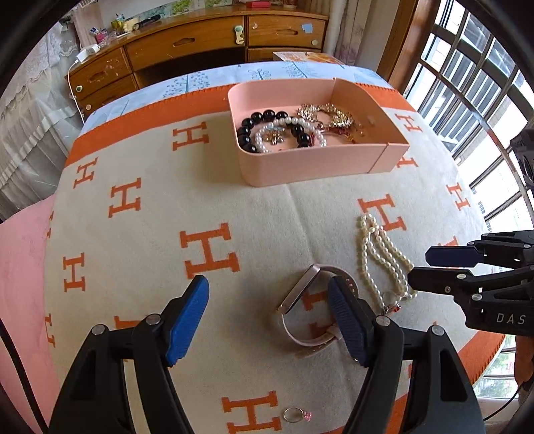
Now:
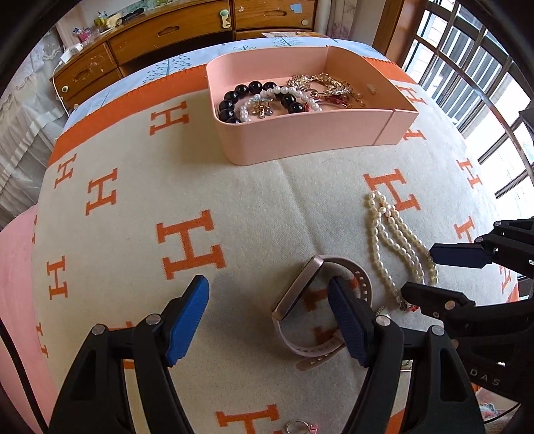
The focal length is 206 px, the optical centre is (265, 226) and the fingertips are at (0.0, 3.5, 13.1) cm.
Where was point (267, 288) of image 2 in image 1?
[273, 289]
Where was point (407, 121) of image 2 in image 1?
[399, 152]
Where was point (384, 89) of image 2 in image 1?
[382, 122]
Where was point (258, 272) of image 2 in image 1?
[266, 276]
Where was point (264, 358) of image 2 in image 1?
[268, 348]
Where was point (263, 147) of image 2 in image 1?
[275, 173]
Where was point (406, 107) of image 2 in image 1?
[399, 140]
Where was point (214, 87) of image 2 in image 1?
[234, 114]
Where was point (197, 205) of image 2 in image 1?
[217, 218]
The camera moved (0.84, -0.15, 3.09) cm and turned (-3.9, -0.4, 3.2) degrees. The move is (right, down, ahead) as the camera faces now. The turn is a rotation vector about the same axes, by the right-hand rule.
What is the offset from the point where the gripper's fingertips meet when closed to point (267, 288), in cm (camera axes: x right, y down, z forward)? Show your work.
Match in image 1: (273, 289)
Lens distortion: too large to triangulate
Depth ≈ 13.0 cm
Right of the camera = (x - centre x) * depth / focal length = (267 - 265) * 13.0 / 206 = 0.1 cm
Down from the camera = (y - centre y) * depth / focal length = (288 - 226) * 13.0 / 206 = 3.9 cm
From the fingertips = (right, down, depth) - fingertips = (0.1, 3.9, 13.0) - (0.0, 3.5, 13.1) = (0.1, 0.4, -0.1) cm
Would the fingertips close on that exact spot? yes
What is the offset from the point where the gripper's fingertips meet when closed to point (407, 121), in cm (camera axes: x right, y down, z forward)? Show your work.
Match in image 1: (399, 152)
Lens distortion: too large to triangulate
Depth ≈ 13.6 cm
Right of the camera ≈ 12.9 cm
Down from the camera ≈ -9.7 cm
From the fingertips = (right, down, depth) - fingertips = (12.9, -9.7, 13.6) - (0.0, 3.5, 13.1) = (12.9, -13.2, 0.5) cm
Would the fingertips close on that exact spot? no
